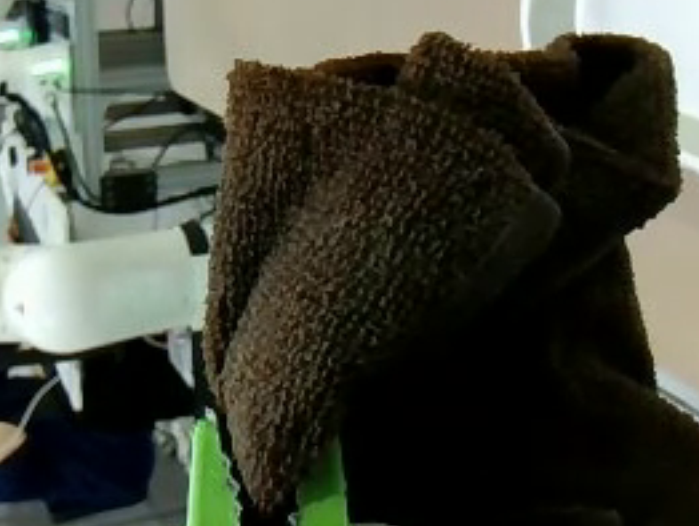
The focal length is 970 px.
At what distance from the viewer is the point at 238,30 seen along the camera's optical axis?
94.6 centimetres

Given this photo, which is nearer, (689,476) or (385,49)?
(689,476)

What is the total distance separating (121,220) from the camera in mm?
2624

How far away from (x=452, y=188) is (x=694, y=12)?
35.3 centimetres

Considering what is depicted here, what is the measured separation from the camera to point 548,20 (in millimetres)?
494

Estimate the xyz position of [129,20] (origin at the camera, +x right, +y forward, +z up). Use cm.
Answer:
(-70.2, 301.7, 78.1)

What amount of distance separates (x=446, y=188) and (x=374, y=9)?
1.966 ft

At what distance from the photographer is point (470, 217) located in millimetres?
122

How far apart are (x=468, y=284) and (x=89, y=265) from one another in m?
0.879

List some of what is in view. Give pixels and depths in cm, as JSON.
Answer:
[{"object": "brown towel", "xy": [446, 281], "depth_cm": 12.1}]

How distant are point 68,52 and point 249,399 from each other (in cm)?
236.5

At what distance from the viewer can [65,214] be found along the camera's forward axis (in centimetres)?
248.0

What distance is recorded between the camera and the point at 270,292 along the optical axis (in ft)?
0.408

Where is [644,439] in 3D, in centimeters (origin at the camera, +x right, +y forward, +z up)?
(4.9, 15.4, -2.9)

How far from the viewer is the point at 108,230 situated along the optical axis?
261.2cm

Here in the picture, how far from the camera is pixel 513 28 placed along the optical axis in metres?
0.554
